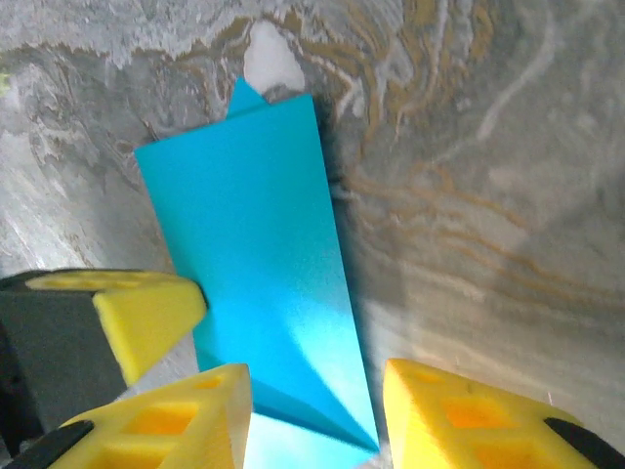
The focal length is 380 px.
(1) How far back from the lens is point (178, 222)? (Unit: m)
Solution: About 0.149 metres.
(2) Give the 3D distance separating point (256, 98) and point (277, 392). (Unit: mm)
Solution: Roughly 102 millimetres.
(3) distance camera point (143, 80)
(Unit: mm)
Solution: It's roughly 137 millimetres from the lens.
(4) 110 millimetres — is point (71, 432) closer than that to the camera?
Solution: yes
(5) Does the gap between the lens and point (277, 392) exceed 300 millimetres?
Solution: no
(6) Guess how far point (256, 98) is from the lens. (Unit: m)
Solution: It's 0.104 metres away.
